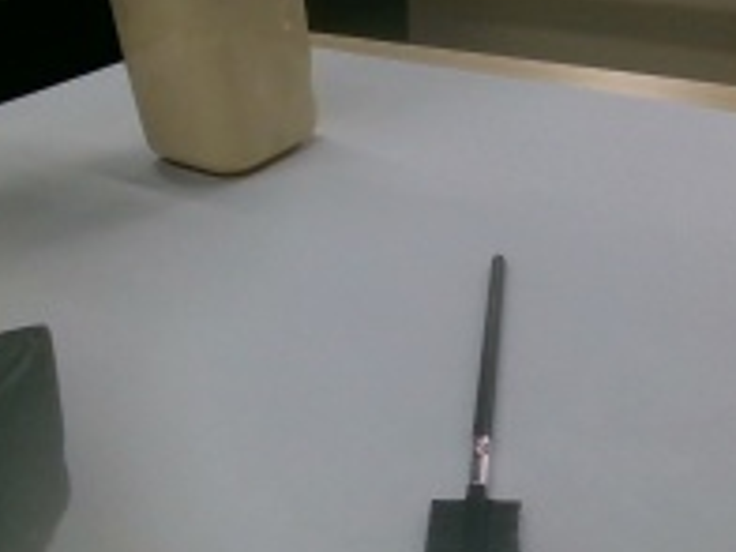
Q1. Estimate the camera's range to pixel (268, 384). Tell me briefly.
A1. The depth of pixel (268, 384) is 29.0 centimeters.

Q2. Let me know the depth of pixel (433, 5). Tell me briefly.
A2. Pixel (433, 5) is at a depth of 178.7 centimeters.

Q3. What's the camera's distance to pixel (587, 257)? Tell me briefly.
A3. Pixel (587, 257) is at a depth of 34.0 centimeters.

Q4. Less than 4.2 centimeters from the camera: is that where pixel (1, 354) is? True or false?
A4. false

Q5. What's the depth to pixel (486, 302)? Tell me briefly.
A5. The range from the camera to pixel (486, 302) is 31.3 centimeters.

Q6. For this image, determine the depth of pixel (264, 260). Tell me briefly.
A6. Pixel (264, 260) sits 36.9 centimeters from the camera.

